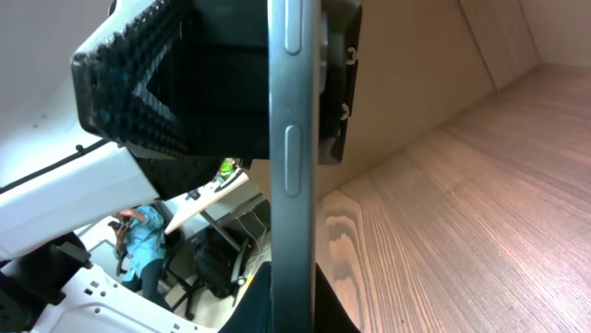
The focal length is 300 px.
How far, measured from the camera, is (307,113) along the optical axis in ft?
0.19

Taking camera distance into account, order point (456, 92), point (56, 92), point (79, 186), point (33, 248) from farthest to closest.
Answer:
1. point (56, 92)
2. point (456, 92)
3. point (33, 248)
4. point (79, 186)

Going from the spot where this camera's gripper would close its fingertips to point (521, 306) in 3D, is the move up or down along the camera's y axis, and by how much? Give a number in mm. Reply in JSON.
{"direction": "down", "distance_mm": 135}

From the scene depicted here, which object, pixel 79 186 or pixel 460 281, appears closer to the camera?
pixel 79 186

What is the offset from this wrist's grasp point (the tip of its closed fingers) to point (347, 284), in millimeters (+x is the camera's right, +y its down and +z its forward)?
(102, 186, 460)

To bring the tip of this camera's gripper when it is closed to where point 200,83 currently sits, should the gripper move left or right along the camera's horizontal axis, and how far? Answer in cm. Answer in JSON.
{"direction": "left", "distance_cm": 4.1}

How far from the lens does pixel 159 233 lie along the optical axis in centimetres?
230.7

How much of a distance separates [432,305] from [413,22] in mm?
592

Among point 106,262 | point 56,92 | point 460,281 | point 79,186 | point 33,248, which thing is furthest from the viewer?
point 106,262

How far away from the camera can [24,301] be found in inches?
11.09

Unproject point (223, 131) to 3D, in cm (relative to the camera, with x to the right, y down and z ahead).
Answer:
(-3.2, -1.5, 13.6)

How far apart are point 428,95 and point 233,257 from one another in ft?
6.32

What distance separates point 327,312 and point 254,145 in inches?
3.47

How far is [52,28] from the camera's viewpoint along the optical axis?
1.94 metres

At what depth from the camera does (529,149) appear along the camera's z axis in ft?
1.75

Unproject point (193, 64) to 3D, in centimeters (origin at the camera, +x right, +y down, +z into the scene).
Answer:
(-4.4, -4.4, 13.1)

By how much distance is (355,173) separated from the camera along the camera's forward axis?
2.762 feet

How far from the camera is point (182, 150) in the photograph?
0.427 ft

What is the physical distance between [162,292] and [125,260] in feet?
1.26

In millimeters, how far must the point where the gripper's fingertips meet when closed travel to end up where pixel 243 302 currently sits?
31

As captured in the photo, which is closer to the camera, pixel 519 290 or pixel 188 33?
pixel 188 33

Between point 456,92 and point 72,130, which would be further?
point 72,130

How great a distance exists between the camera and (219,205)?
2.30 m

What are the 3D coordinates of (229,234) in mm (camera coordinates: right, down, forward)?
(-504, 549, 2386)

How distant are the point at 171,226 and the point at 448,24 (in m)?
1.97

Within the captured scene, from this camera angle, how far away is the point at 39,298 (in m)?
0.29

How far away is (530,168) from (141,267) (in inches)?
89.94
